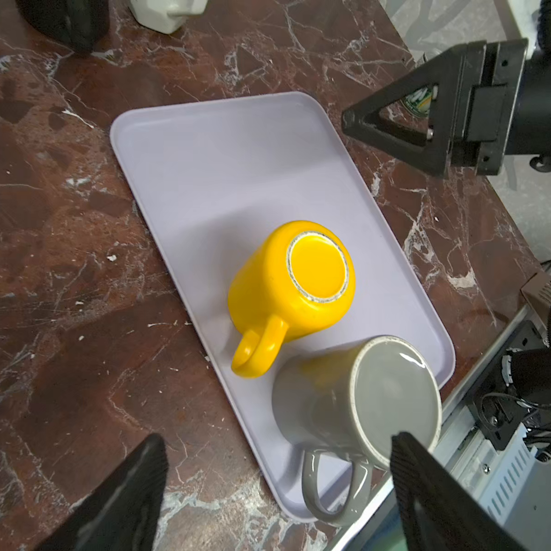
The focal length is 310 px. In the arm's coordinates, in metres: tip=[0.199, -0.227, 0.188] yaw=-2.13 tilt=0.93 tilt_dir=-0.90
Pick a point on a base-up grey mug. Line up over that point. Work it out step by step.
Base-up grey mug: pixel (352, 393)
Going straight down, the gripper lands at: (182, 428)
Gap right in the picture: about 0.079 m
Gap up in the picture: about 0.020 m
Picture right, in the arm's axes = (cos(yaw), sin(yaw)) = (cos(-2.13), sin(-2.13)) = (-0.531, -0.848)
Picture up, in the arm's axes = (-sin(yaw), cos(yaw)) = (0.848, -0.531)
Move = gap right * picture right + gap up * picture up = 0.079 * (-0.531, -0.848) + 0.020 * (0.848, -0.531) = (-0.025, -0.078) m
Target = tip + move = (0.199, -0.227) + (-0.025, -0.078) = (0.174, -0.305) m
Distance to move = sqrt((-0.025)^2 + (-0.078)^2) = 0.082 m
Already lined up (within 0.02 m)? 0.082 >= 0.02, so no
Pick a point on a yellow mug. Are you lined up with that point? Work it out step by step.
Yellow mug: pixel (291, 291)
Going straight down, the gripper lands at: (182, 428)
Gap right in the picture: about 0.048 m
Gap up in the picture: about 0.080 m
Picture right, in the arm's axes = (cos(yaw), sin(yaw)) = (cos(-2.13), sin(-2.13)) = (-0.531, -0.848)
Picture up, in the arm's axes = (-sin(yaw), cos(yaw)) = (0.848, -0.531)
Move = gap right * picture right + gap up * picture up = 0.048 * (-0.531, -0.848) + 0.080 * (0.848, -0.531) = (0.042, -0.083) m
Target = tip + move = (0.199, -0.227) + (0.042, -0.083) = (0.241, -0.310) m
Distance to move = sqrt(0.042^2 + (-0.083)^2) = 0.093 m
Lined up (within 0.02 m)? 0.093 >= 0.02, so no
